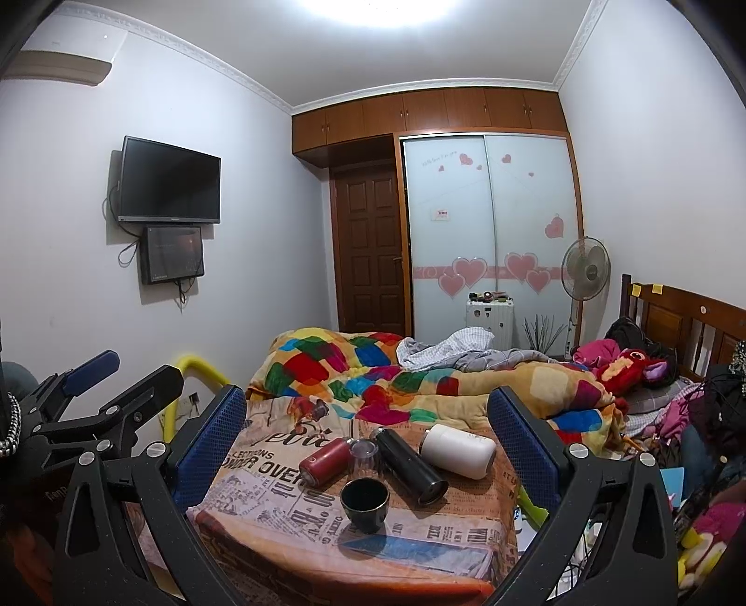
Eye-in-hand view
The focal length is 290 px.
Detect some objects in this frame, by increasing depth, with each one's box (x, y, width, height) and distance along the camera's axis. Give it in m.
black cup: [340, 477, 49, 57]; 0.393 m
white bottle: [420, 424, 77, 56]; 0.449 m
clear glass cup: [348, 439, 33, 43]; 0.467 m
red can: [299, 438, 55, 49]; 0.503 m
black flat-screen television: [117, 136, 104, 87]; 1.121 m
colorful patchwork blanket: [249, 328, 373, 125]; 1.182 m
electric fan: [561, 237, 49, 65]; 1.452 m
brown wooden door: [523, 90, 44, 42]; 1.690 m
brown wooden door: [484, 88, 47, 40]; 1.797 m
white suitcase: [466, 299, 48, 52]; 1.894 m
brown wooden door: [443, 87, 48, 40]; 1.917 m
brown wooden door: [402, 90, 47, 40]; 2.029 m
brown wooden door: [362, 94, 44, 42]; 2.156 m
brown wooden door: [326, 101, 39, 43]; 2.278 m
brown wooden door: [292, 109, 35, 44]; 2.395 m
brown wooden door: [334, 165, 71, 170]; 3.182 m

